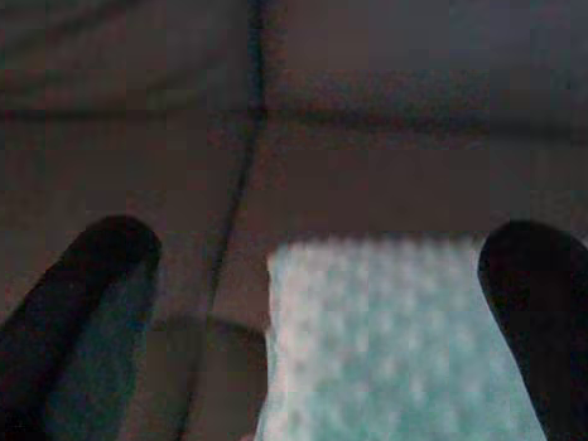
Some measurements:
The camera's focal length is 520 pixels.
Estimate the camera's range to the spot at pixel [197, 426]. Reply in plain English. Looks like 34.9 cm.
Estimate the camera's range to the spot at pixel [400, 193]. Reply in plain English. Looks like 46.5 cm.
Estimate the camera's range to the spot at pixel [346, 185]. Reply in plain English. Looks like 48.0 cm.
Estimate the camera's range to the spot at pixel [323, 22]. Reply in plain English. Looks like 51.6 cm.
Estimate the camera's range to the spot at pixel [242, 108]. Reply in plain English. Looks like 56.3 cm.
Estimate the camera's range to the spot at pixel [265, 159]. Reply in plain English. Looks like 51.6 cm.
